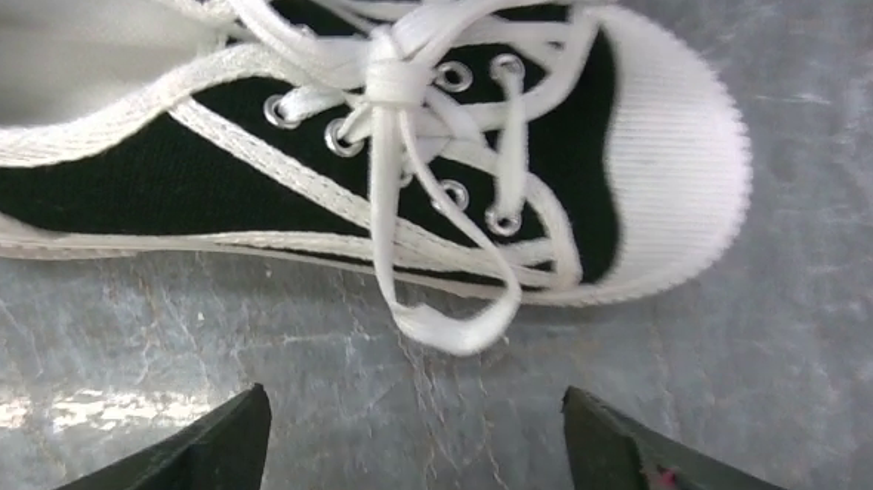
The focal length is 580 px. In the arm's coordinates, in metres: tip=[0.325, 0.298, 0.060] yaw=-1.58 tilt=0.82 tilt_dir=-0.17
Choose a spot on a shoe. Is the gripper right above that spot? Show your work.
Shoe: at (135, 114)
Going straight down, the gripper lands at: (393, 381)
Gap right in the image ≈ -0.058 m
Gap up in the image ≈ 0.063 m
Image right, in the arm's axes = (cos(yaw), sin(yaw)) = (cos(-1.58), sin(-1.58)) = (-0.009, -1.000)
Image up, in the arm's axes = (-sin(yaw), cos(yaw)) = (1.000, -0.009)
Move = gap right × image right + gap up × image up = -0.058 × (-0.009, -1.000) + 0.063 × (1.000, -0.009) = (0.064, 0.057) m
Target = tip + move = (0.325, 0.298) + (0.064, 0.057) = (0.389, 0.355) m
Distance to move = √(0.064² + 0.057²) = 0.086 m
Lined up (within 0.02 m)? 0.086 ≥ 0.02, so no
